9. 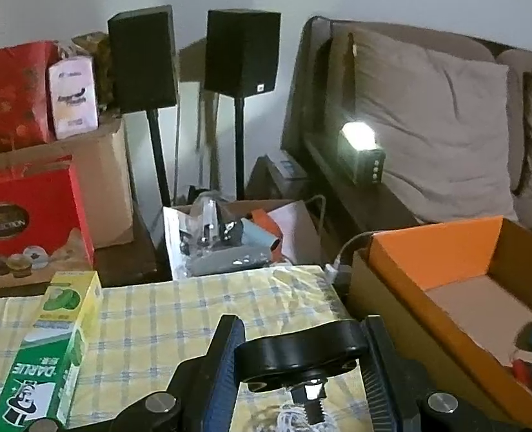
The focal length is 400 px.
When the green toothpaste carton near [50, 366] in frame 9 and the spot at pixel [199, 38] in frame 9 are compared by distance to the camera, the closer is the green toothpaste carton near [50, 366] in frame 9.
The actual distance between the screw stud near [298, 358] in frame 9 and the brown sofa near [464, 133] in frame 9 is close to 1.082 m.
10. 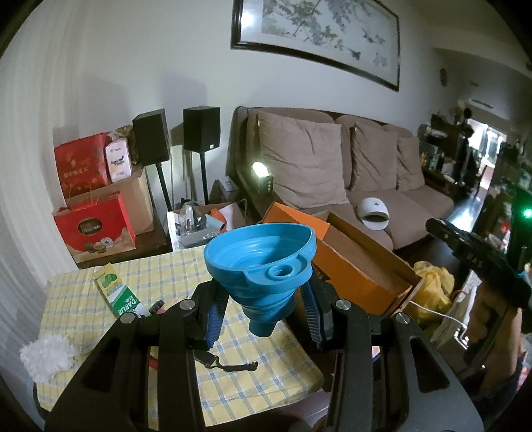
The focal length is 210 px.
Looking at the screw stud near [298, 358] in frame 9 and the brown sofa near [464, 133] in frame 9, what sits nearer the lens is the screw stud.
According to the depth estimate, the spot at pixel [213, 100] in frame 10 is 1.027 m from the camera.
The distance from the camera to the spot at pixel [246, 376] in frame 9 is 0.101 m.
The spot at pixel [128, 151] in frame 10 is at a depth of 0.725 m.
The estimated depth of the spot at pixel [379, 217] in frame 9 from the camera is 0.692 m.
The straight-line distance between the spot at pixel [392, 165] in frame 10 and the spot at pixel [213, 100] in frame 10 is 1.386 m.
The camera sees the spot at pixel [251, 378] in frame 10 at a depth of 0.243 m.
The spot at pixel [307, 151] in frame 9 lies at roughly 1.109 m from the camera.
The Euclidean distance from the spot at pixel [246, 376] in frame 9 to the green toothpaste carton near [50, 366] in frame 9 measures 0.288 m.
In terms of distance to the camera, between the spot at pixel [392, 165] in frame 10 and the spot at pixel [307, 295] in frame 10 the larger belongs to the spot at pixel [392, 165] in frame 10.
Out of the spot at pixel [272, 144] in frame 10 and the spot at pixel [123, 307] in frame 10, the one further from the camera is the spot at pixel [272, 144] in frame 10.
